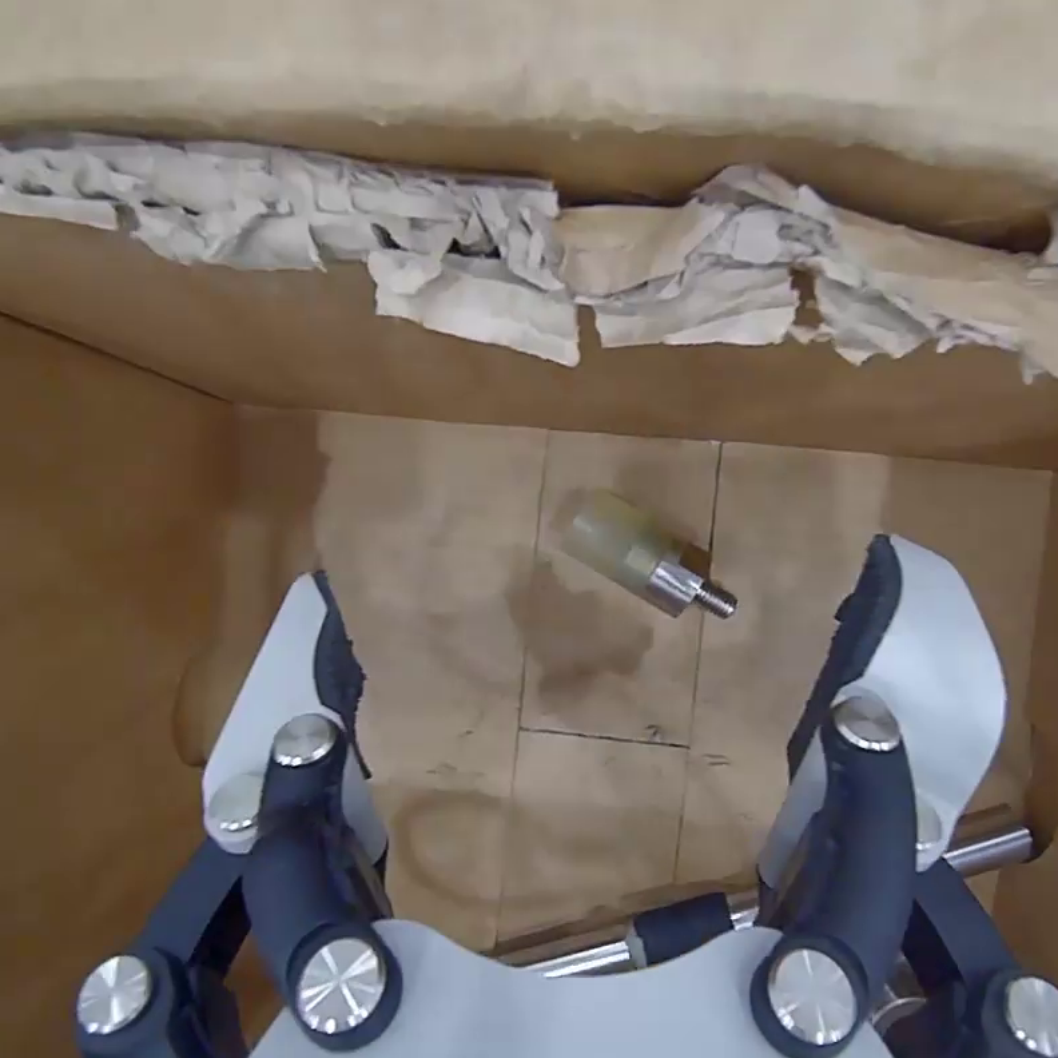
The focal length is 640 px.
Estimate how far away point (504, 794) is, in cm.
22.6
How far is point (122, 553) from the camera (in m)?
0.175
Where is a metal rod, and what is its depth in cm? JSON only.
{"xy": [993, 844], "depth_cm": 20.8}
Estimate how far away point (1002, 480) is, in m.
0.216
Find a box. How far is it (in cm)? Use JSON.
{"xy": [26, 613], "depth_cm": 14.5}
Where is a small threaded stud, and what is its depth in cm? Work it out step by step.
Location: (637, 556)
Endpoints: (561, 505), (735, 609)
Size in the image = sqrt((735 - 561)^2 + (609 - 505)^2) = 203 px
Real size: about 7.0 cm
Depth = focal length * real size / size in the image = 640 * 7.0 / 203 = 22.1 cm
